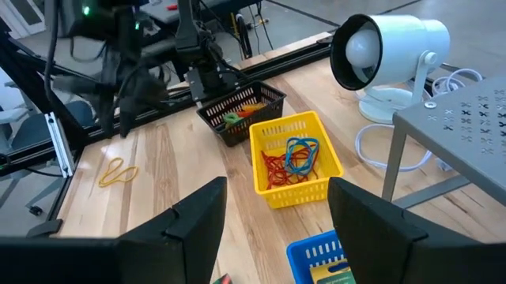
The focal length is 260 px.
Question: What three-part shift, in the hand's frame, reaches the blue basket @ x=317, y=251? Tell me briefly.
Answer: Move the gripper 0.057 meters to the right, 0.145 meters down and 0.115 meters forward.

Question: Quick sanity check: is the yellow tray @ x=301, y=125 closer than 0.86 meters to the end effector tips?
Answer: yes

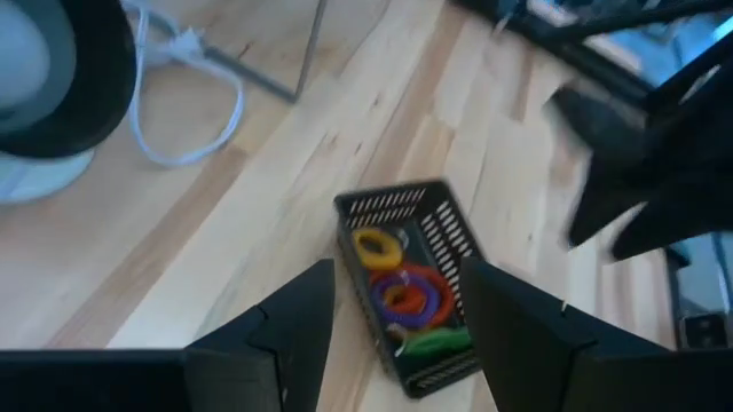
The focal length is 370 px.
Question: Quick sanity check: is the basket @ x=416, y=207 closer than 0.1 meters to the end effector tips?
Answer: no

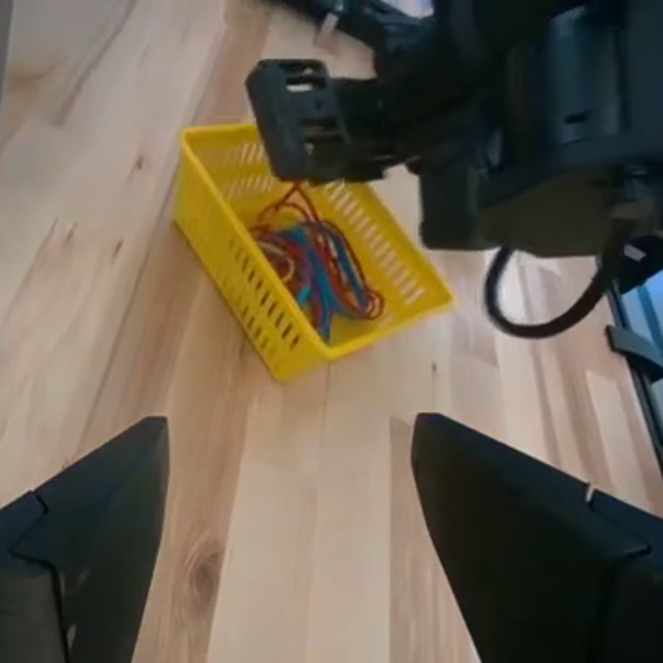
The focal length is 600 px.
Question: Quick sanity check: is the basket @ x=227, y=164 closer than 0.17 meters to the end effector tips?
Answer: no

